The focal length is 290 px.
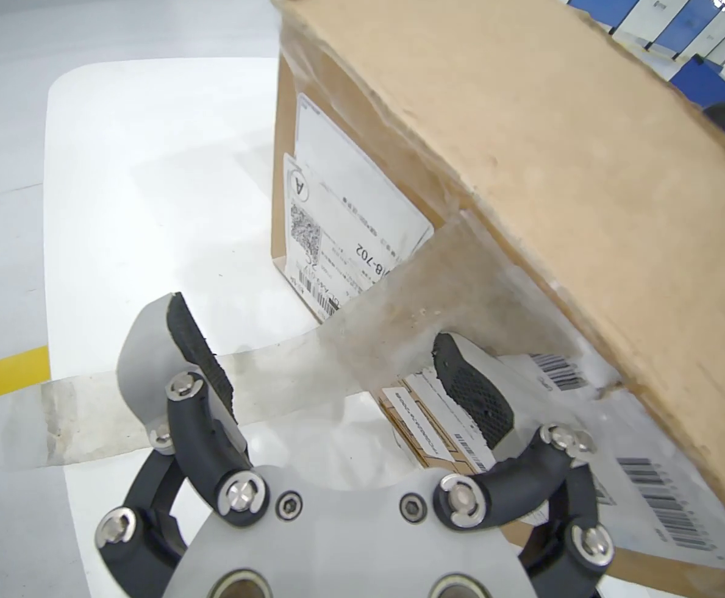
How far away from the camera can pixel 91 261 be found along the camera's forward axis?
186 mm

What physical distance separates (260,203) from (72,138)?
0.173 metres

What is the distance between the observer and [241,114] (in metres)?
0.291

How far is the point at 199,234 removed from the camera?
8.65 inches

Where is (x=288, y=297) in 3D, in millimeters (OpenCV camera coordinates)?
(-56, -1, 218)

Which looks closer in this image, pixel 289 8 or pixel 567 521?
pixel 567 521

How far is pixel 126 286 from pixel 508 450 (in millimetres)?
234

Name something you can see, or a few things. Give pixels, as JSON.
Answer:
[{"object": "clear tape strip", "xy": [89, 413]}]

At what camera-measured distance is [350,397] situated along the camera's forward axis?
0.656ft

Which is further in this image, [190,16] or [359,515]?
[190,16]

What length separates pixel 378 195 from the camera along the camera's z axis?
0.104 m

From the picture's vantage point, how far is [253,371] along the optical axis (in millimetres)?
188

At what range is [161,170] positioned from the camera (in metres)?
0.234

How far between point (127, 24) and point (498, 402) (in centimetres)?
230.3

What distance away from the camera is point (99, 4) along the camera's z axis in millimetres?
1356

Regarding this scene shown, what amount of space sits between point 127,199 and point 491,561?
294mm

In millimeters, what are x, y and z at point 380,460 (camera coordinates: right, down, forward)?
(12, 106, 189)

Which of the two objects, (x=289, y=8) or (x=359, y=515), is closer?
(x=359, y=515)
